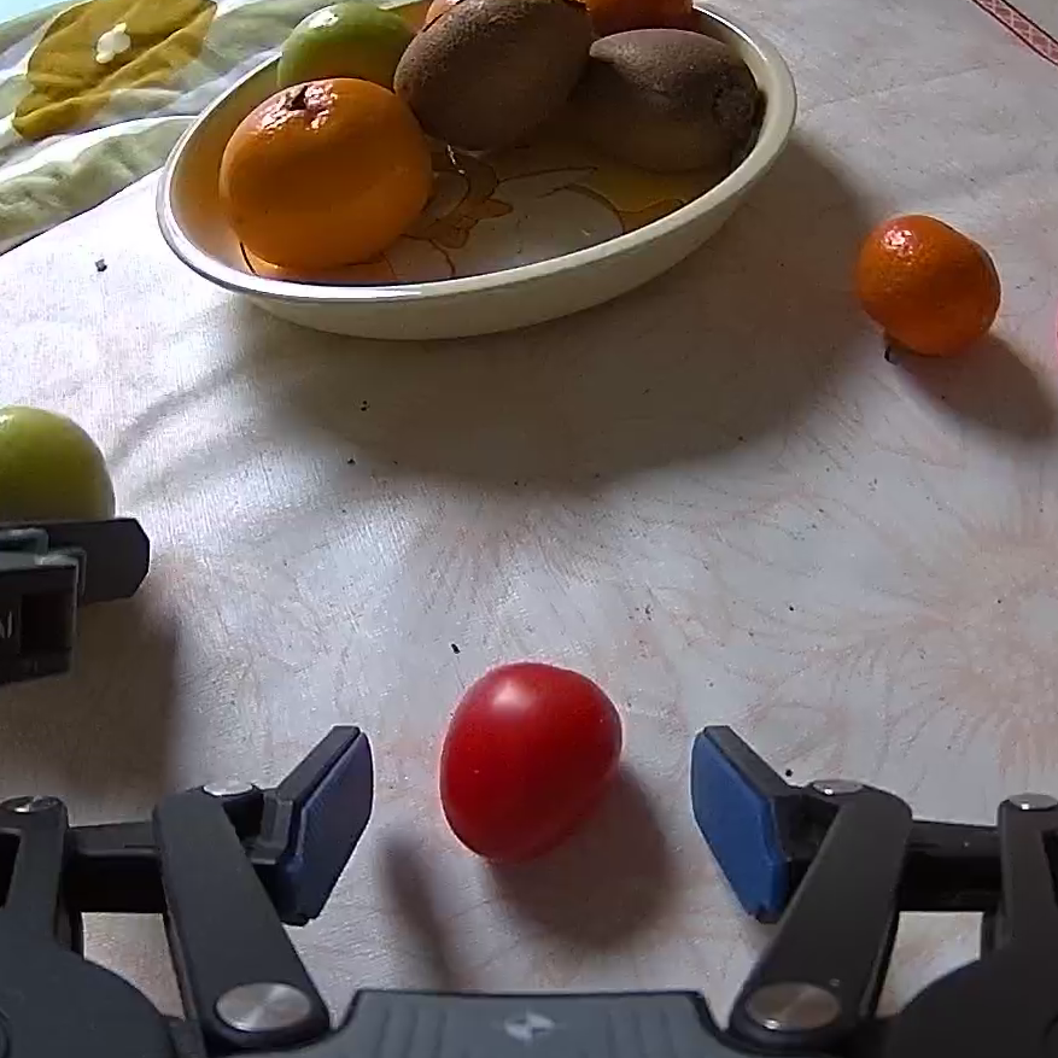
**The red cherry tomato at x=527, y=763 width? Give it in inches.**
about 1.0in

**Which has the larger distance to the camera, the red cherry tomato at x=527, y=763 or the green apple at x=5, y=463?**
the green apple

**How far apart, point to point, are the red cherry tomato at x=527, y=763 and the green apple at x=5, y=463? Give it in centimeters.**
about 13.4cm

